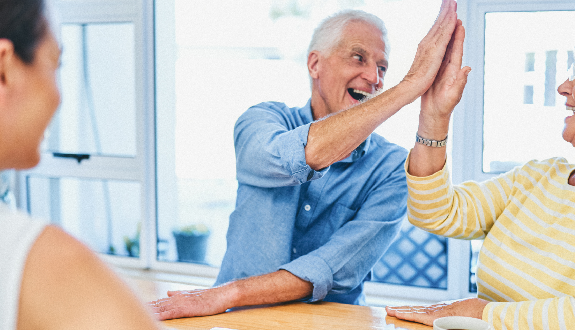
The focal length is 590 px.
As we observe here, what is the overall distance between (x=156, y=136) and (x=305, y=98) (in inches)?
37.4

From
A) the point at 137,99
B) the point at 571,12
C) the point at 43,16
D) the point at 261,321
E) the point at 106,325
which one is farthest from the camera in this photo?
the point at 137,99

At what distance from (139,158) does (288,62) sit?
1115mm

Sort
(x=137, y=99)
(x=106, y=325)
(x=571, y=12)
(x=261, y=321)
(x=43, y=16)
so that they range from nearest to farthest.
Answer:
(x=106, y=325) → (x=43, y=16) → (x=261, y=321) → (x=571, y=12) → (x=137, y=99)

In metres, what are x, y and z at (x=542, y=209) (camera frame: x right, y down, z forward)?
(0.62, 0.11, 1.41)

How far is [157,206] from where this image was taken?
329 centimetres

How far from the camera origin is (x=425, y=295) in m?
2.77

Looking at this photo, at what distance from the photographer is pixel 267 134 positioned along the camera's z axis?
1.61 meters

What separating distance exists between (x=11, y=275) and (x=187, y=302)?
90cm

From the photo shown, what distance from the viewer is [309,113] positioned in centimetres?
194

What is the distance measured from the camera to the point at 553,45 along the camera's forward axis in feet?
8.35

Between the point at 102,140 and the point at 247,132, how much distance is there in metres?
1.98

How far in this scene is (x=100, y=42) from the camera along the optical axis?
336cm

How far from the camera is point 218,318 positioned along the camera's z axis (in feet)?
4.26

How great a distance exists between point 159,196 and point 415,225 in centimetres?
210

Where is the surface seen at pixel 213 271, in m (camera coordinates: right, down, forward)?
(-0.40, 0.57, 3.14)

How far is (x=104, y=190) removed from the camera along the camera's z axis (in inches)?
137

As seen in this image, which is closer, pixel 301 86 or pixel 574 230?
pixel 574 230

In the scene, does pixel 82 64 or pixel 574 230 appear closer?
pixel 574 230

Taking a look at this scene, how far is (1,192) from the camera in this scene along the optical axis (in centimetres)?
306

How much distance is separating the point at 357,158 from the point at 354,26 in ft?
1.43

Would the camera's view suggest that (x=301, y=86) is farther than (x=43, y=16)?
Yes

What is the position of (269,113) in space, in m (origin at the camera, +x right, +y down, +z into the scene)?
(-0.05, -0.15, 1.78)
